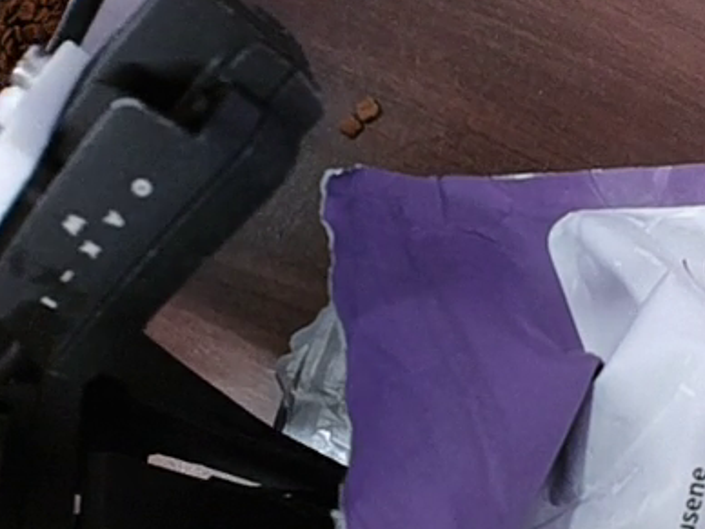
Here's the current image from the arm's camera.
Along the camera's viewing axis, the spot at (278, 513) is 124 mm out.
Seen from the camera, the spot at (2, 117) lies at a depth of 60 mm.
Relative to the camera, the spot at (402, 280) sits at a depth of 104 mm.
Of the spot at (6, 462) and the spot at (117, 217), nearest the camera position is the spot at (117, 217).
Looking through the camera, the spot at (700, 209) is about 109 mm away.
